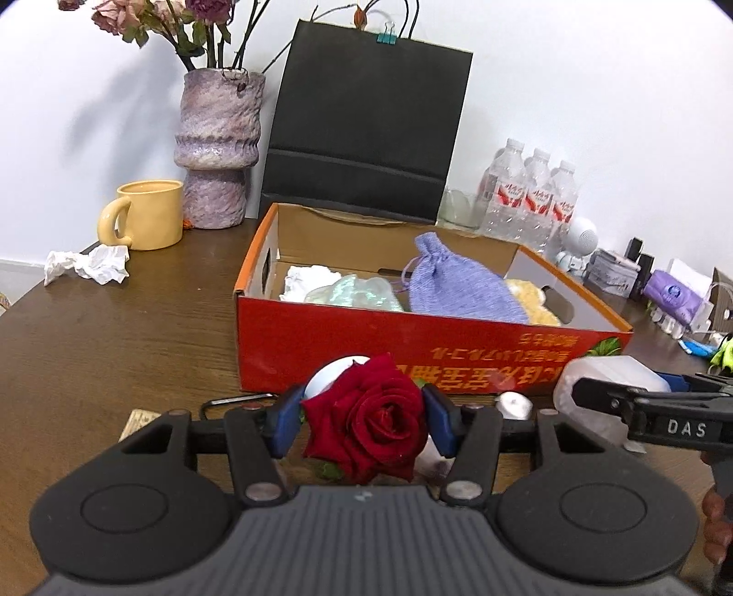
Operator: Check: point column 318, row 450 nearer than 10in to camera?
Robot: Yes.
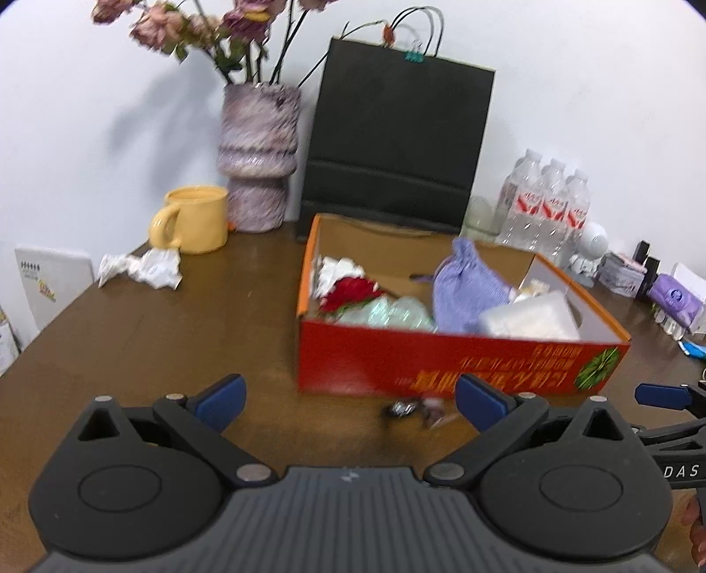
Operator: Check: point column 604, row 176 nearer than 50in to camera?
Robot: Yes.
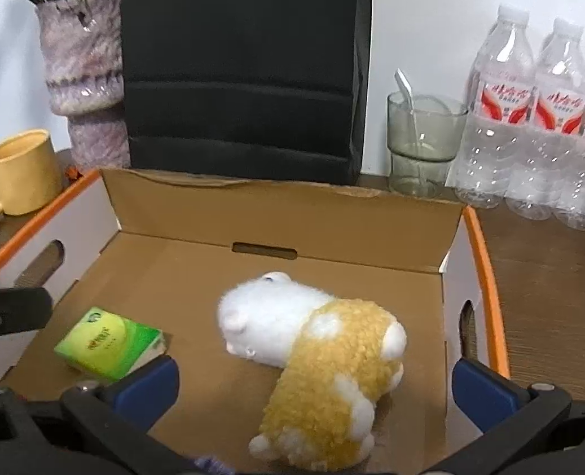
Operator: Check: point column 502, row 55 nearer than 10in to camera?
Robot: No.
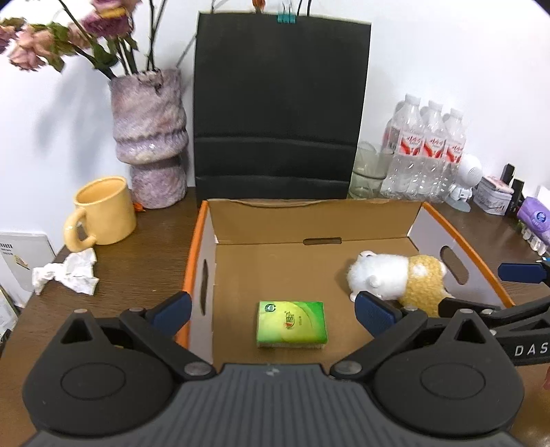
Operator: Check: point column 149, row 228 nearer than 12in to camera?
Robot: No.
